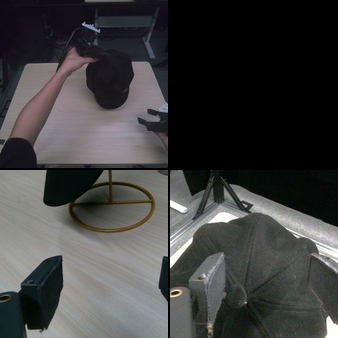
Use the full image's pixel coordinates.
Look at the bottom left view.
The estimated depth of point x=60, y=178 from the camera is 16.8 cm.
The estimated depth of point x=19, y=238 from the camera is 25.9 cm.
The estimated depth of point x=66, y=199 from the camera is 16.8 cm.
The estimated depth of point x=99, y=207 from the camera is 28.4 cm.
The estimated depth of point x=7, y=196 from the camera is 36.0 cm.
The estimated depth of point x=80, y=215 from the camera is 27.6 cm.
